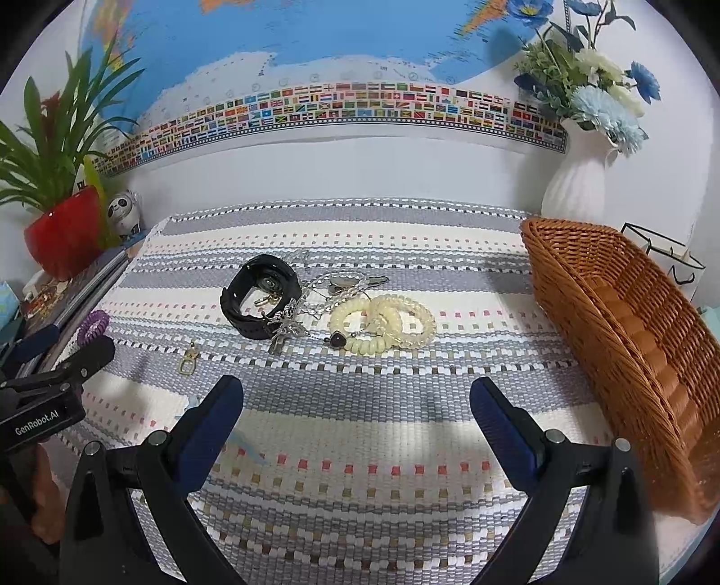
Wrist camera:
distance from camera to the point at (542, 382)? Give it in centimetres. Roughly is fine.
approx. 16 cm
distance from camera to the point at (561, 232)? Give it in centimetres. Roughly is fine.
approx. 21 cm
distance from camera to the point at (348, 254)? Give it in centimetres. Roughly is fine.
approx. 29 cm
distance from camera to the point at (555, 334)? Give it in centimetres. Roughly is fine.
approx. 19 cm
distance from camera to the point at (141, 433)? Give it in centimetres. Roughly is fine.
approx. 14 cm
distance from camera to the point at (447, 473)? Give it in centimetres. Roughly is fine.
approx. 13 cm
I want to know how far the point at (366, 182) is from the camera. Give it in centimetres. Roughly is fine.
approx. 37 cm
